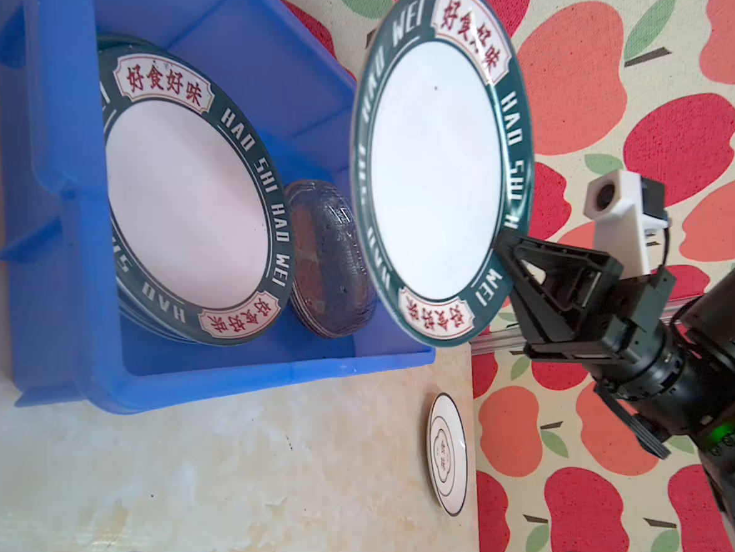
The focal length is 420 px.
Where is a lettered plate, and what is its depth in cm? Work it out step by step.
Position in the image: (202, 235)
Edges: (188, 64), (210, 343)
Apparent size = sqrt((210 - 188)**2 + (343 - 64)**2) = 280 px
True size ~ 17.8 cm
Depth = focal length * true size / apparent size = 420 * 17.8 / 280 = 26.7 cm
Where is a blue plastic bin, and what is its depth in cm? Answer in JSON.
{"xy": [206, 10], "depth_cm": 26.7}
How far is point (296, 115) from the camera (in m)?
0.39
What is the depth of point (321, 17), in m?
0.45
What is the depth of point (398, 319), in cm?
21.6
